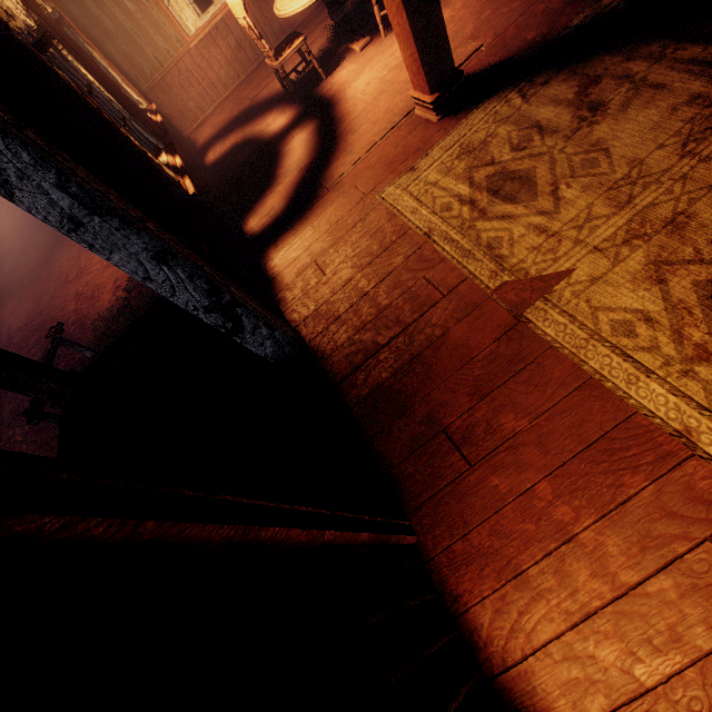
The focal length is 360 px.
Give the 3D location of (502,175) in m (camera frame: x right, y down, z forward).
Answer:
(1.08, -1.33, 2.62)

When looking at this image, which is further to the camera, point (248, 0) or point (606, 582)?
point (248, 0)

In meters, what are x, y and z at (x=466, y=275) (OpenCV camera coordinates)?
(0.75, -0.55, 2.41)

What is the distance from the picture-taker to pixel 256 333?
2623 mm

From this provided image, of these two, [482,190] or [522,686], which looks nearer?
[522,686]

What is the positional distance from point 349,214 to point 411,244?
2.79ft

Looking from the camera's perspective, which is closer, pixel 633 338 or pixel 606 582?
pixel 606 582

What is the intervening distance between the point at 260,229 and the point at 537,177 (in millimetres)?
2775

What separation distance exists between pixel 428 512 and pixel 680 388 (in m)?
1.32

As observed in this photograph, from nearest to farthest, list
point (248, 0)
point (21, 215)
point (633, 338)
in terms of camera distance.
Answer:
1. point (633, 338)
2. point (248, 0)
3. point (21, 215)

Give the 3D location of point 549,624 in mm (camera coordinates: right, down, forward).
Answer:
(816, 1136, 1506)

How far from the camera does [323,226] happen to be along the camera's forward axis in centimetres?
345

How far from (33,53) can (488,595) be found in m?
4.02

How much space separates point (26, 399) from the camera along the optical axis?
297 inches

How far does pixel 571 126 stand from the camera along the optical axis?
251 centimetres

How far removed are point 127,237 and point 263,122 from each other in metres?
4.39

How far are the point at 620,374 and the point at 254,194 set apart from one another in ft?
13.9

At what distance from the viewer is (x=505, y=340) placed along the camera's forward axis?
2113 mm

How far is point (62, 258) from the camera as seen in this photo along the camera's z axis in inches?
413

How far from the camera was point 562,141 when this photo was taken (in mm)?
2488

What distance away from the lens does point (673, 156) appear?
6.78 feet

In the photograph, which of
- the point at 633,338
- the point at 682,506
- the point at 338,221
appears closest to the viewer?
the point at 682,506

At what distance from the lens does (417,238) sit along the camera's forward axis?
2793 mm
